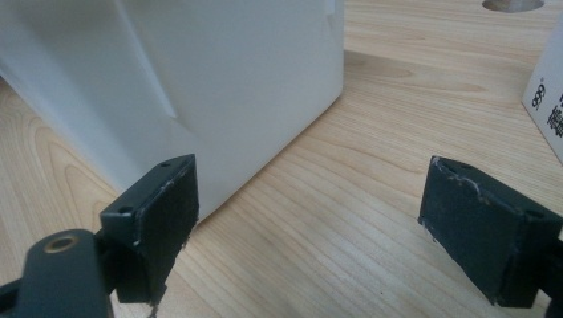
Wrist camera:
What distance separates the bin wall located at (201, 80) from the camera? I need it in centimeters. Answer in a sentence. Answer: The bin wall located at (201, 80) sits about 11.2 cm away.
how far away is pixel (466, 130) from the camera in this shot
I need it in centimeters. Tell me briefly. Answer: Maybe 17.1 cm.
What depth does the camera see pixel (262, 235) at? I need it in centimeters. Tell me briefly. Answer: Around 14.3 cm.
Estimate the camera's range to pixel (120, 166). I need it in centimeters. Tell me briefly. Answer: Close to 10.6 cm.
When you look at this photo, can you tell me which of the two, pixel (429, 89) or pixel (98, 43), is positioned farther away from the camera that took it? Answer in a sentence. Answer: Pixel (429, 89) is deeper.
